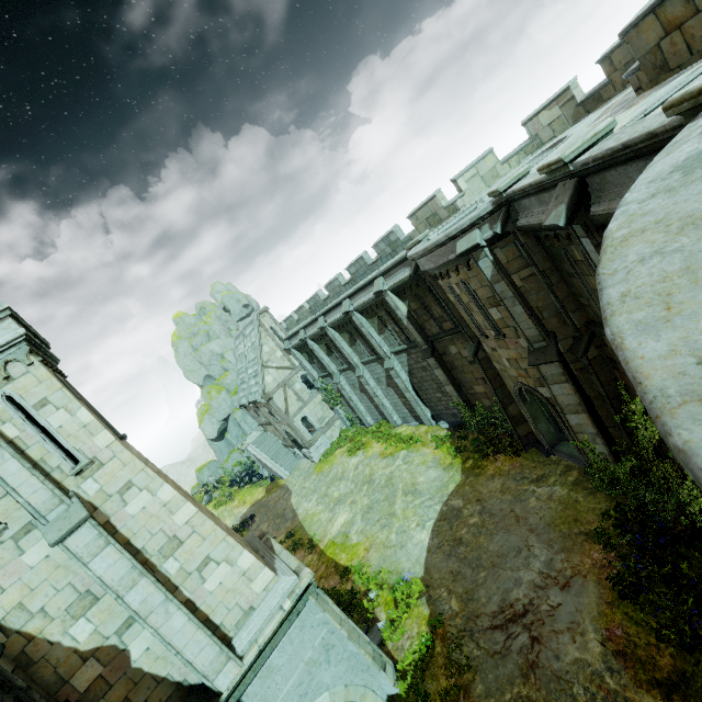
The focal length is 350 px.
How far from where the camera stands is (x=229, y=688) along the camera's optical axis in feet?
28.3

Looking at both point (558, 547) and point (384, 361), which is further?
point (384, 361)

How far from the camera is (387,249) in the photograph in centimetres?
2202

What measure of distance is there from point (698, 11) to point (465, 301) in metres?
8.18

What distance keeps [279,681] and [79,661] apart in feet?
16.0

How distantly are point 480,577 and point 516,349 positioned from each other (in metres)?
8.24

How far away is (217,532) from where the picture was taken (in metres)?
9.80

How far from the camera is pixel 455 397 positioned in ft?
64.7

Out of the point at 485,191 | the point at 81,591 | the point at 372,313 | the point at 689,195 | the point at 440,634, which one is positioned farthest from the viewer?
the point at 372,313

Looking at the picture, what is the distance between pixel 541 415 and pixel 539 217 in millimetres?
9308

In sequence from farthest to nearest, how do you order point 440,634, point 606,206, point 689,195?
point 440,634 → point 606,206 → point 689,195

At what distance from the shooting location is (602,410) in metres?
11.5

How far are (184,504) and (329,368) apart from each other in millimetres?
19284

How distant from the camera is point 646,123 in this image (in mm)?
4543

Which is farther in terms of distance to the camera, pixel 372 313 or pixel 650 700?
pixel 372 313

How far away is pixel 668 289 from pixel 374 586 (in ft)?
55.5

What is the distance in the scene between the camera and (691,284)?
1444 millimetres

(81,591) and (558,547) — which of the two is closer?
(81,591)

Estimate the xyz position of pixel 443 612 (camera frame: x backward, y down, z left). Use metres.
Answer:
(-12.09, 9.01, -3.19)

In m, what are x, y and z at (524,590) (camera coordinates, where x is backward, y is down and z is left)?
(-11.21, 7.65, -5.55)

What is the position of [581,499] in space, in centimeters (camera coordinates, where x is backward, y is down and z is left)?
(-1255, 532, -826)

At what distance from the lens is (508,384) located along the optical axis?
587 inches

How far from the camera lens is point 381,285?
18219mm
